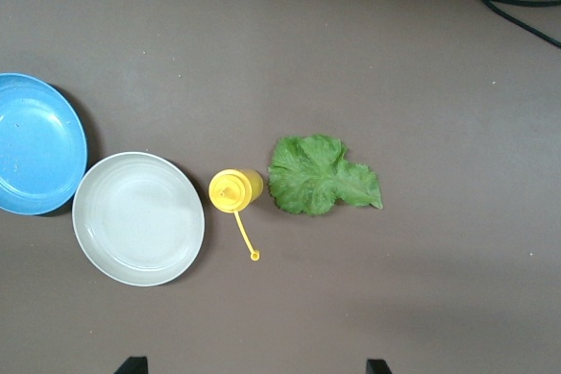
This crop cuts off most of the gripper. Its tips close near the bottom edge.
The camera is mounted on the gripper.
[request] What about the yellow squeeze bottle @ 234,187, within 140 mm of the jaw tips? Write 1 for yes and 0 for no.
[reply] 0
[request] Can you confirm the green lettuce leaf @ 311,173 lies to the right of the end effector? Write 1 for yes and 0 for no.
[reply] 1
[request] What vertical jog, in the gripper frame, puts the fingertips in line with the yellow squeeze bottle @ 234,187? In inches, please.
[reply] Move the gripper 3.1 in up.
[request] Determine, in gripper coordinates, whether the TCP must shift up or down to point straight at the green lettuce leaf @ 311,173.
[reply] You'd move up.
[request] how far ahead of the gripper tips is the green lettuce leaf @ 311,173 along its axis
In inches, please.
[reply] Around 14.5 in forward.
